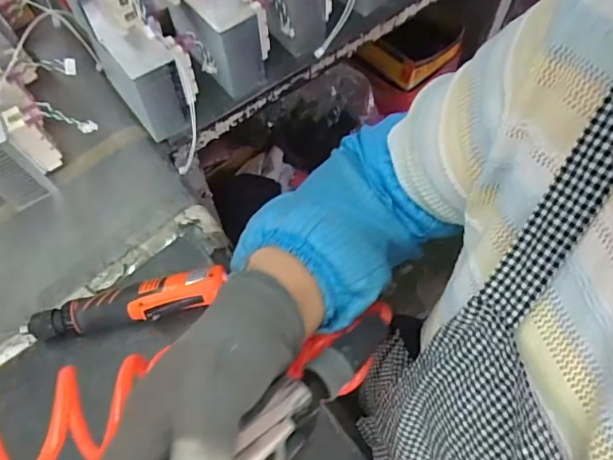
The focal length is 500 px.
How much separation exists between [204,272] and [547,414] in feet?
1.350

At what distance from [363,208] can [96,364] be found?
408 mm

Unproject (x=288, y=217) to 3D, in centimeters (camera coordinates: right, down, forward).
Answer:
(-1.3, -0.9, 33.3)

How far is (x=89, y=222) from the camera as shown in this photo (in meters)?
0.654

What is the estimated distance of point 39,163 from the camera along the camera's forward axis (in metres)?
0.679

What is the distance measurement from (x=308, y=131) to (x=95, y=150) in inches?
22.45

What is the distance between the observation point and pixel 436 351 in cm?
28.8

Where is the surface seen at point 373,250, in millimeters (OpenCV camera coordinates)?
(47, 14, 349)

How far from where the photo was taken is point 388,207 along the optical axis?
0.379 meters

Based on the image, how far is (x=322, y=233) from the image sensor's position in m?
0.327

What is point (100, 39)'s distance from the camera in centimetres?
67.2

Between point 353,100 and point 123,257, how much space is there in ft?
2.308

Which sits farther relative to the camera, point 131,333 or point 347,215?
point 131,333

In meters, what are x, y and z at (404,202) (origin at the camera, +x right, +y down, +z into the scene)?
(0.074, -0.021, 0.376)

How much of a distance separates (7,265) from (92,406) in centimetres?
23.2

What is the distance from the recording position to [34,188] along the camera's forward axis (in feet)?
2.208

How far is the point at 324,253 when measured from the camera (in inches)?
12.81

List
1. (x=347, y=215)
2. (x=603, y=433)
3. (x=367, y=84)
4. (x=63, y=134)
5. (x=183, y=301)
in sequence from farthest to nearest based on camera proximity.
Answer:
(x=367, y=84) > (x=63, y=134) > (x=183, y=301) > (x=347, y=215) > (x=603, y=433)

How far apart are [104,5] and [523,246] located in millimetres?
626

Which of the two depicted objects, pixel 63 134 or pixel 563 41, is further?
pixel 63 134

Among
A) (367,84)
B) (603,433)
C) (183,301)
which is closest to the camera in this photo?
(603,433)

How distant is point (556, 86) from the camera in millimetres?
233

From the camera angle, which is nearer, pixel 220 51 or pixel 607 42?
pixel 607 42
